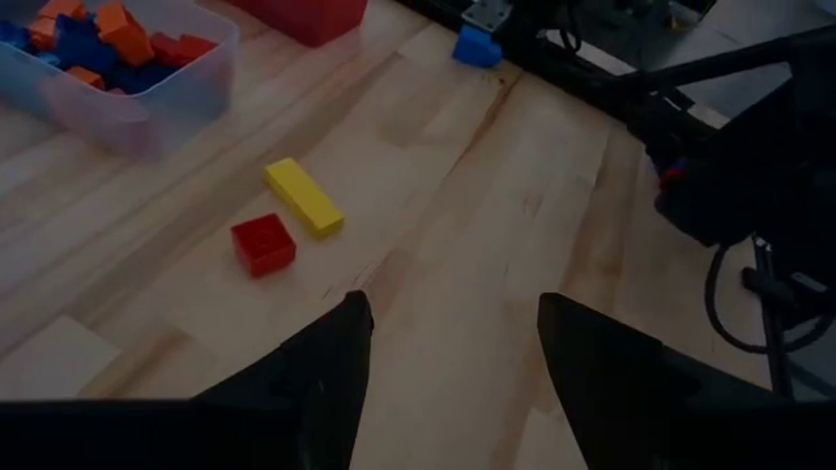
Input: If the small orange cube seen at (42, 28) is towed to the left on screen, is it being pulled toward the yellow bar?
Output: no
Input: Suppose the small orange cube seen at (42, 28) leans over sideways onto the red block seen at (265, 247). Which side of the small orange cube seen at (42, 28) should be propped, left or right, camera's view?
Output: right
Input: Pushing it away from the image centre, which direction does the red block seen at (265, 247) go: left or right?
Output: left
Input: Reading the picture downward from its upper edge, which comes last, the red block seen at (265, 247) or the small orange cube seen at (42, 28)?
Output: the red block
